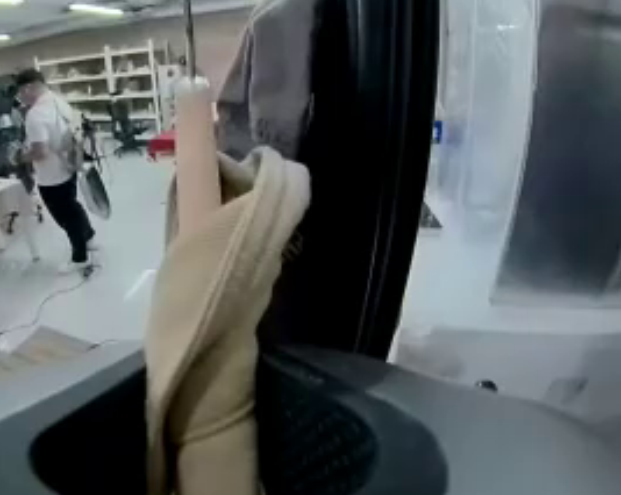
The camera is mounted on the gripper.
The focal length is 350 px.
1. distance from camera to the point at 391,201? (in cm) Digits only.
15.2
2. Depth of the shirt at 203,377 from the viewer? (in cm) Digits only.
9.1
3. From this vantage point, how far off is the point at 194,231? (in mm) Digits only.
87
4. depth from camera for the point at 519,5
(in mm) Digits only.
333
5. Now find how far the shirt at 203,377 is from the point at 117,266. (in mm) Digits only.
2940
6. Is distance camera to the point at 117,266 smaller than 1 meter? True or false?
false
